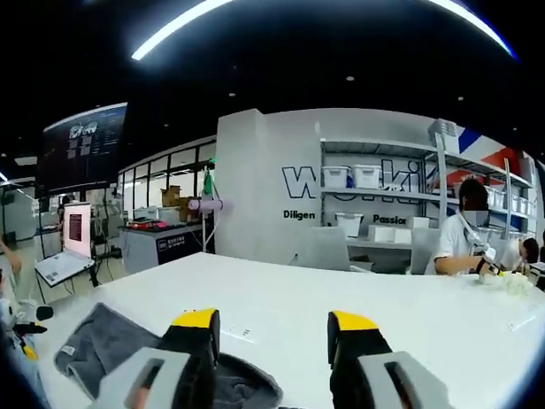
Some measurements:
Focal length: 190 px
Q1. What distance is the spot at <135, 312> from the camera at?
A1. Around 40.3 centimeters

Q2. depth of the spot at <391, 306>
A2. Around 48.7 centimeters

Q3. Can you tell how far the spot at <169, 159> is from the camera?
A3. Around 411.7 centimeters

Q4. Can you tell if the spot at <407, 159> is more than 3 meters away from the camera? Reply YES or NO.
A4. NO

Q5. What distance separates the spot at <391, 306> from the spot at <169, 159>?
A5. Around 495.4 centimeters

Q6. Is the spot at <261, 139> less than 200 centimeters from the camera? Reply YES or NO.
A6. NO

